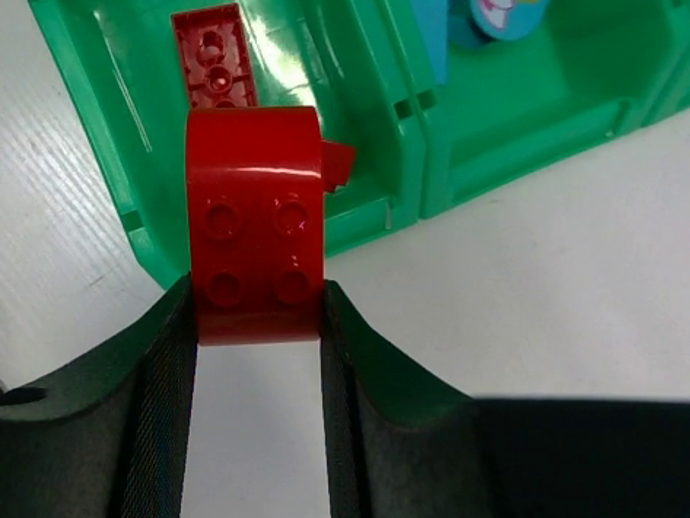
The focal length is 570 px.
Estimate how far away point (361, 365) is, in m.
0.091
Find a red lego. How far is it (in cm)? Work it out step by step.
Pixel: (209, 35)
Edges: (183, 66), (248, 53)
Apparent span = √((248 - 183)² + (66 - 53)²) = 66 px
Physical span ≈ 3.0 cm
Distance from the camera = focal length × physical span / apparent span = 570 × 3.0 / 66 = 25.9 cm
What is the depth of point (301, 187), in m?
0.131
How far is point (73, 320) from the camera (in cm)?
29.5
